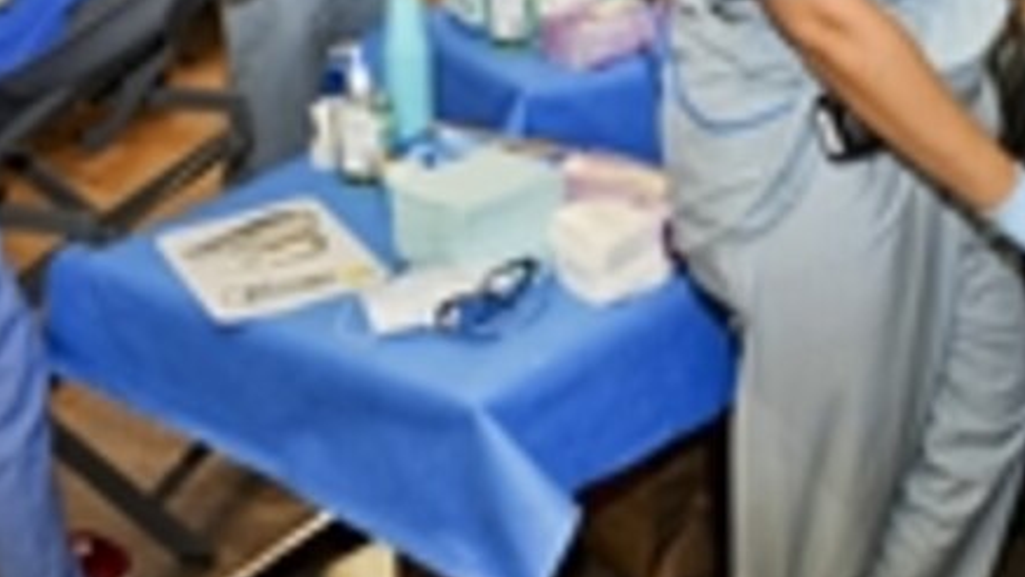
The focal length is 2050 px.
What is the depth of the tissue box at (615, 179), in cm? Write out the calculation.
Edge pixels: (562, 173), (668, 185)
Physical size ≈ 11.6 cm
Size in the image = √((668 - 562)² + (185 - 173)²) = 107 px
Distance from the camera = focal length · physical size / size in the image = 2050 · 11.6 / 107 = 222.2 cm
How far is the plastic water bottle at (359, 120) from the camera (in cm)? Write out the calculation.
Edge pixels: (358, 40), (362, 182)
Physical size ≈ 16.1 cm
Size in the image = √((362 - 358)² + (182 - 40)²) = 142 px
Distance from the camera = focal length · physical size / size in the image = 2050 · 16.1 / 142 = 232.4 cm
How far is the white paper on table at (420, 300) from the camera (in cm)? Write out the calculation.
Edge pixels: (368, 326), (482, 270)
Physical size ≈ 12.4 cm
Size in the image = √((482 - 368)² + (326 - 270)²) = 127 px
Distance from the camera = focal length · physical size / size in the image = 2050 · 12.4 / 127 = 200.2 cm
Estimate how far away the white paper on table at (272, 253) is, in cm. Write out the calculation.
Edge pixels: (154, 242), (388, 272)
Physical size ≈ 24.2 cm
Size in the image = √((388 - 154)² + (272 - 242)²) = 236 px
Distance from the camera = focal length · physical size / size in the image = 2050 · 24.2 / 236 = 210.2 cm
